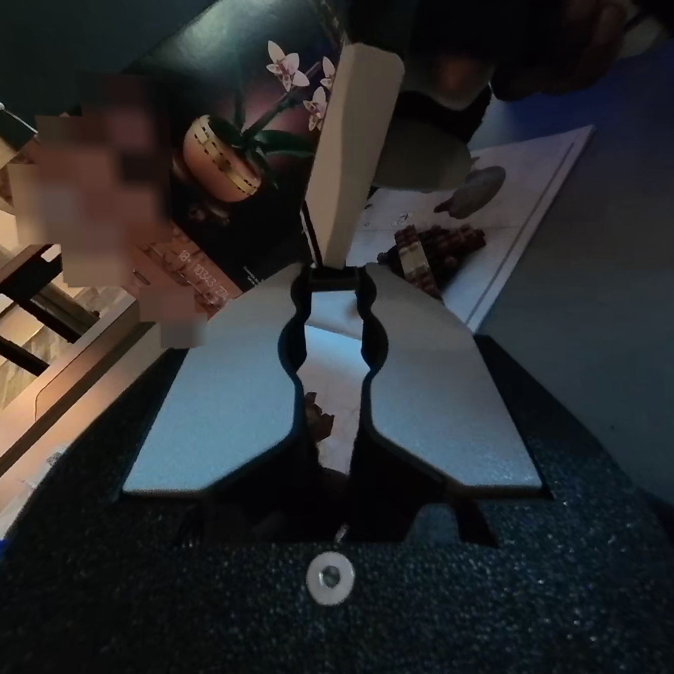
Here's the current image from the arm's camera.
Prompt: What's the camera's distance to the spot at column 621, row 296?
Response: Roughly 17.8 centimeters

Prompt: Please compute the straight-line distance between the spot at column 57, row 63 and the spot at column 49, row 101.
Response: Roughly 3.3 centimeters

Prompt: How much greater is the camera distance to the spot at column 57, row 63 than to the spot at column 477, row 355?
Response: Roughly 22.1 centimeters

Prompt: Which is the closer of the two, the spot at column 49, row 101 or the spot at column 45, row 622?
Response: The spot at column 45, row 622

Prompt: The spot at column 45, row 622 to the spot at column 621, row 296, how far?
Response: Roughly 21.0 centimeters

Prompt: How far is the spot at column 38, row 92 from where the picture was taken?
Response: Roughly 30.9 centimeters

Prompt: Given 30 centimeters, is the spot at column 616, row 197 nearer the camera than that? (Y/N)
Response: Y

